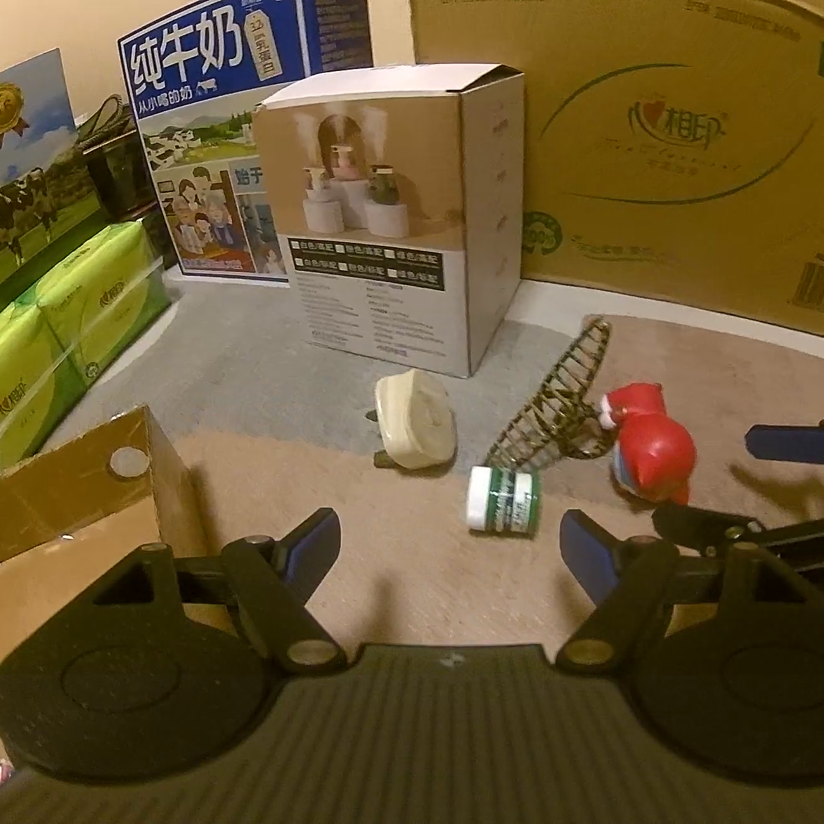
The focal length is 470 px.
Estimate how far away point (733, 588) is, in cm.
7.1
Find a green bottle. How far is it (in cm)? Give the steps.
Pixel: (503, 500)
Edge pixels: (467, 497), (540, 505)
Apparent size = √((540 − 467)² + (505 − 497)²) = 73 px
Real size ≈ 3.4 cm
Distance from the camera = focal length × real size / apparent size = 470 × 3.4 / 73 = 21.9 cm
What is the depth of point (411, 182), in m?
0.23
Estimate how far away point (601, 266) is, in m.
0.37
